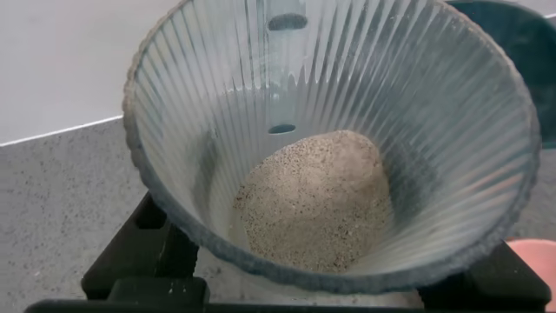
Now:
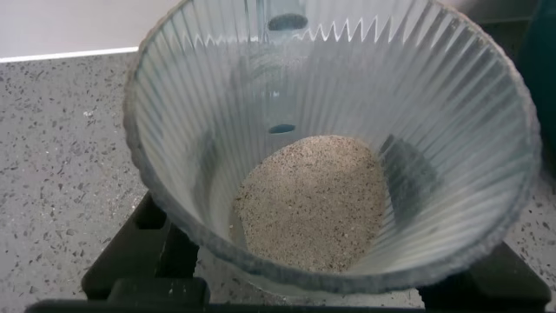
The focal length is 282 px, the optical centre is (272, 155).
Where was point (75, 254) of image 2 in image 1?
hidden
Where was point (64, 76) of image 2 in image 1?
[118, 130]
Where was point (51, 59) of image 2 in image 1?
[108, 121]
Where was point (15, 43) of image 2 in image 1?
[89, 116]
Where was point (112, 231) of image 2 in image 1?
hidden
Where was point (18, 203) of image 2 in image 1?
[109, 199]
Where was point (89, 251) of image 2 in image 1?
hidden
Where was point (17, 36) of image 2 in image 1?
[91, 112]
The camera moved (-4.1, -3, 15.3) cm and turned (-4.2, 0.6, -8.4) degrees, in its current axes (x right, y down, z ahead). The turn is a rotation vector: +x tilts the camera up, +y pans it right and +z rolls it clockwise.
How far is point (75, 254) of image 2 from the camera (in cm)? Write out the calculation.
In image 1: hidden, so can't triangulate
Depth by eye ≈ 16.0 cm
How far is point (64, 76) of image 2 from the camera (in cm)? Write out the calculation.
In image 1: (118, 130)
Lens distortion: small
With the camera's turn undone = (118, 130) rotated by (4.2, -0.6, 8.4) degrees = (119, 86)
Parallax in x = 119 - 64 = 55 px
Pixels from centre = 119 - 272 = -153 px
Depth = (focal length · move right - pixels from centre · move ahead) / parallax = (282 · (-4.1) - (-153) · 15.3) / 55 = (-1156.2 - (-2340.9)) / 55 = 1184.7 / 55 = 21.5 cm
